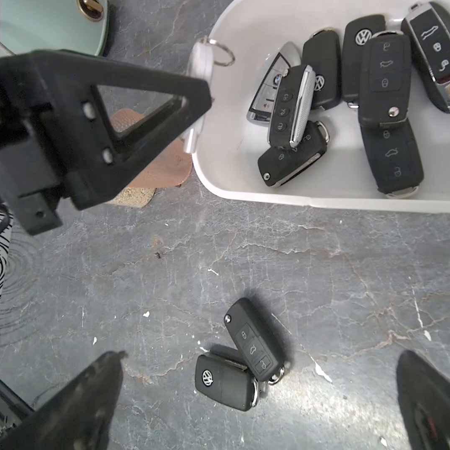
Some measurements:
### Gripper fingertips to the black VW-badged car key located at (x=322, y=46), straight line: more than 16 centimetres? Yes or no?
Yes.

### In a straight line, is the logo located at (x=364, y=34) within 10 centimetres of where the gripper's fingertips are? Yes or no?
No.

